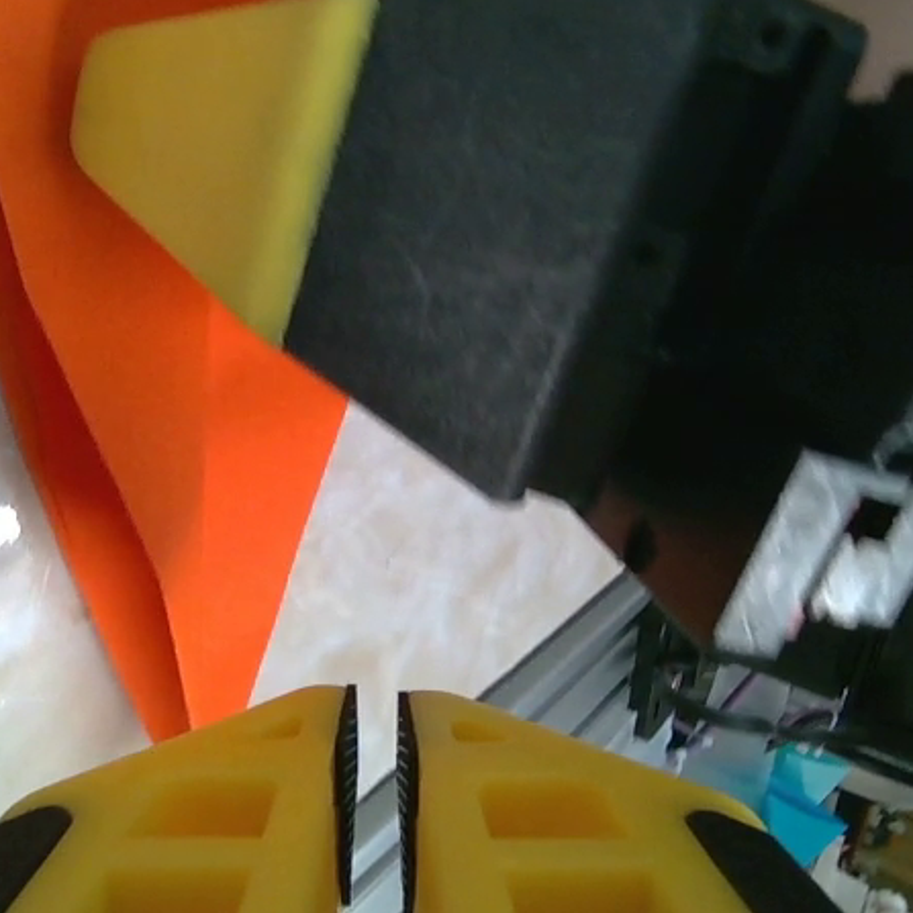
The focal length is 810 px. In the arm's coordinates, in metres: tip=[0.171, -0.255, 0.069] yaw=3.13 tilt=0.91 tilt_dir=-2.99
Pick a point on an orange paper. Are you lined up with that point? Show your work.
Orange paper: pixel (174, 438)
Spot straight below the gripper: (109, 581)
Gap right in the image ~ 0.014 m
Gap up in the image ~ 0.020 m
Image right, in the arm's axes = (cos(yaw), sin(yaw)) = (cos(3.13), sin(3.13)) = (-1.000, 0.012)
Image up, in the arm's axes = (-sin(yaw), cos(yaw)) = (-0.012, -1.000)
Move = gap right * image right + gap up * image up = 0.014 * (-1.000, 0.012) + 0.020 * (-0.012, -1.000) = (-0.014, -0.020) m
New position = tip + move = (0.171, -0.255) + (-0.014, -0.020) = (0.157, -0.275) m
Length of the move = sqrt((-0.014)**2 + (-0.020)**2) = 0.024 m
Lined up (within 0.02 m)? 0.024 >= 0.02, so no
